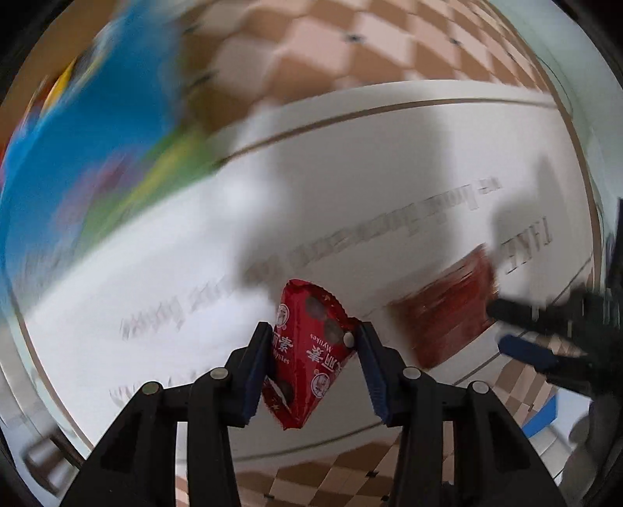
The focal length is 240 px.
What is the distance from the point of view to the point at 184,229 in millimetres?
129

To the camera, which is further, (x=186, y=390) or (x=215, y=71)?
(x=215, y=71)

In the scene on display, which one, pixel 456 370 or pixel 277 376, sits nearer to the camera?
pixel 277 376

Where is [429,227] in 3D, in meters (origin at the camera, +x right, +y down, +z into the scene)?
(0.078, -0.025, 0.145)

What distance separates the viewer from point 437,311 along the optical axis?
153 millimetres

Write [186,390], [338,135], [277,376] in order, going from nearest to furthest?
[186,390] → [277,376] → [338,135]

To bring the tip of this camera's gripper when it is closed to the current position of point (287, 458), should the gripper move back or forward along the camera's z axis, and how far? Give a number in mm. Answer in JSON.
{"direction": "forward", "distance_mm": 30}

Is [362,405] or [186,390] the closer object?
[186,390]

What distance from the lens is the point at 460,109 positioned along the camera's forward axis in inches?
5.24

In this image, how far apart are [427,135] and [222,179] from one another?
0.139 metres

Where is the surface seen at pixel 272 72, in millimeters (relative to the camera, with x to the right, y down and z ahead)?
(-28, -133, 125)

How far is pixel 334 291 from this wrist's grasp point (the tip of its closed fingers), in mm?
27

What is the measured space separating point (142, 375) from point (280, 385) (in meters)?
0.129

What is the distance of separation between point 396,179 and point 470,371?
0.185 m

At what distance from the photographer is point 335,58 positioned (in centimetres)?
12.4

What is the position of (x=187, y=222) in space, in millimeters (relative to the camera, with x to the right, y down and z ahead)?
(-75, -25, 129)

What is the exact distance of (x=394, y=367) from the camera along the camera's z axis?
3.08 inches

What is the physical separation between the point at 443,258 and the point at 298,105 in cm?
14.1

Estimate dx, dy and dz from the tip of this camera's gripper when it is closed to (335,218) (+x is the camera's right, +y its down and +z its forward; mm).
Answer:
(14, -61, 8)

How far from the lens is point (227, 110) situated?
12.8 centimetres

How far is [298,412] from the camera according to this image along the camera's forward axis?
0.275ft

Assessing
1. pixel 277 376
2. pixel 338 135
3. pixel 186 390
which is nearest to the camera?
pixel 186 390

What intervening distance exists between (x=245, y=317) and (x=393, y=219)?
4.27 inches

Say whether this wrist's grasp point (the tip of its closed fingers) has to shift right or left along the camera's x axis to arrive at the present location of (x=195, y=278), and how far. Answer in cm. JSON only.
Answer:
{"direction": "left", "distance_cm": 7.0}

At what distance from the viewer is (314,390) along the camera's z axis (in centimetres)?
8.8

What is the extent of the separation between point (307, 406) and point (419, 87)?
0.212 metres

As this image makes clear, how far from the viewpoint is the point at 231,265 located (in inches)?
5.28
